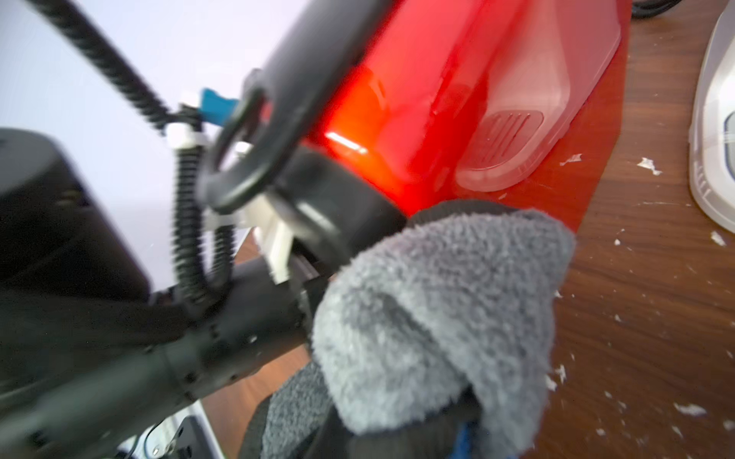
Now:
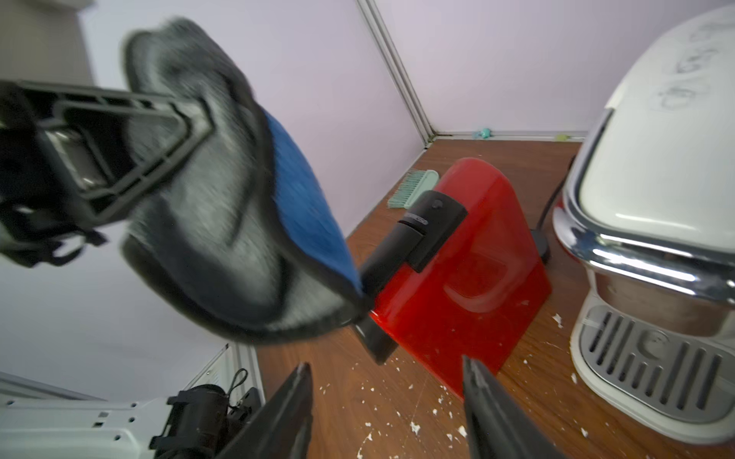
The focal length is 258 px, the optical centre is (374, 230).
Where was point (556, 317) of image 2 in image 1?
[644, 162]
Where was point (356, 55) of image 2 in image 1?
out of view
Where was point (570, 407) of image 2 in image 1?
[732, 286]
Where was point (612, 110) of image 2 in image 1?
out of view
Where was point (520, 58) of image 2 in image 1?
out of view
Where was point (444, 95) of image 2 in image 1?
out of view
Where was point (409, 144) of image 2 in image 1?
hidden
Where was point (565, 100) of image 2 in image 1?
out of view
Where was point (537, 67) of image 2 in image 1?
out of view
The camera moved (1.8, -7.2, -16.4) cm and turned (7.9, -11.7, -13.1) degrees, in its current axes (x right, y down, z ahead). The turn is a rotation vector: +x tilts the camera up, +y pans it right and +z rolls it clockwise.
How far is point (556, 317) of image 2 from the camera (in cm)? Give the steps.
Same point in image 1: (644, 162)
Lens distortion: small
With the camera's turn undone = (644, 162) rotated by (-7.9, 11.7, 13.1) degrees = (789, 271)
Disparity in x = 789 - 556 = 233 px
Pixels from centre = 789 - 374 = 415 px
Depth = (focal length * move right - pixels from centre * move ahead) / disparity = (258 * 1.8 - 415 * (-16.4)) / 233 = (464.4 - (-6806)) / 233 = 7270.4 / 233 = 31.2 cm
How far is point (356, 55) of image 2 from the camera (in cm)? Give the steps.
Same point in image 1: out of view, so can't triangulate
Depth by eye ~ 65.7 cm
